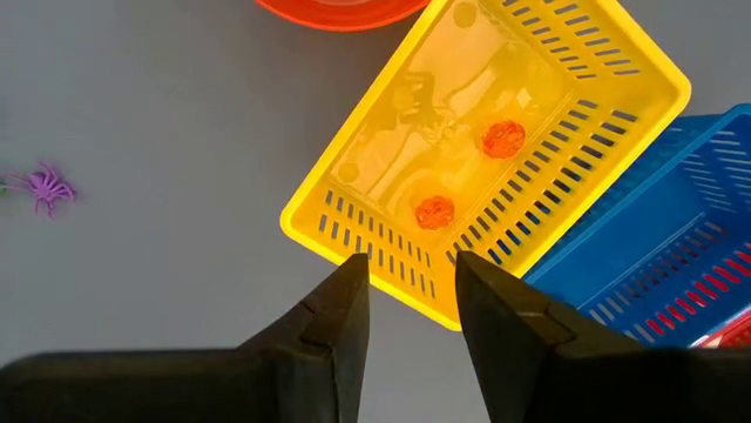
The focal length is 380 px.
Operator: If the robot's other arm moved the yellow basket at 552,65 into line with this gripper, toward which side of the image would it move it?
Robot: Left.
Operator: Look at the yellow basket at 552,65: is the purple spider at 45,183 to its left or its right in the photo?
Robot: Left.
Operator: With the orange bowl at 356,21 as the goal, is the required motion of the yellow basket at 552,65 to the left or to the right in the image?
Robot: Left.
